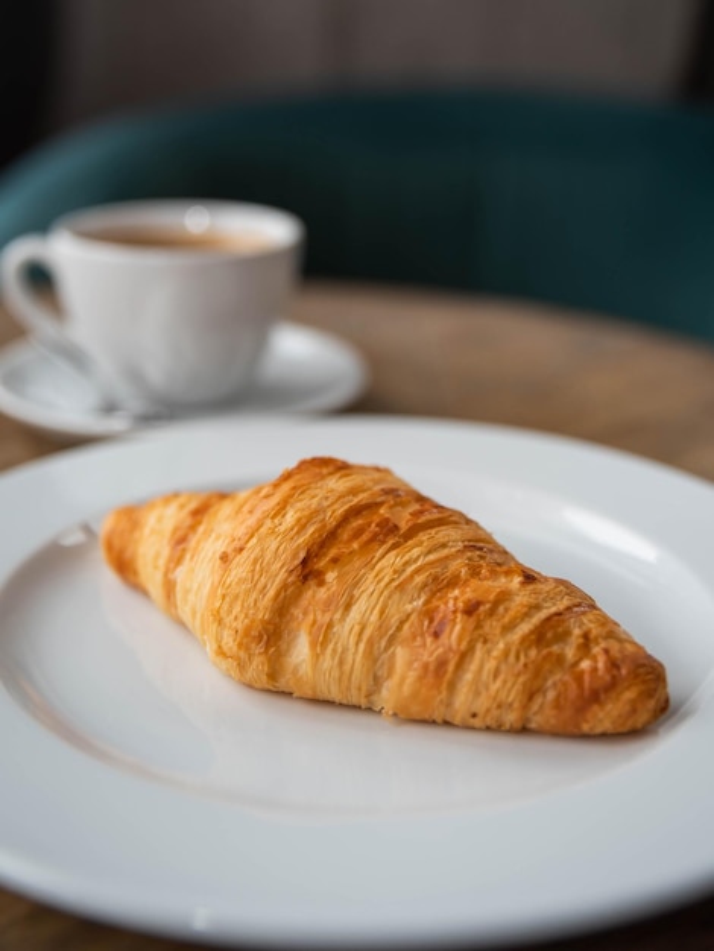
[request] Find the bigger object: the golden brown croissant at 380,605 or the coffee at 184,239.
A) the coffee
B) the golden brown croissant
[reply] B) the golden brown croissant
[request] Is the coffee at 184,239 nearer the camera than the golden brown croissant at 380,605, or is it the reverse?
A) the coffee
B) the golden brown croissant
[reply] B) the golden brown croissant
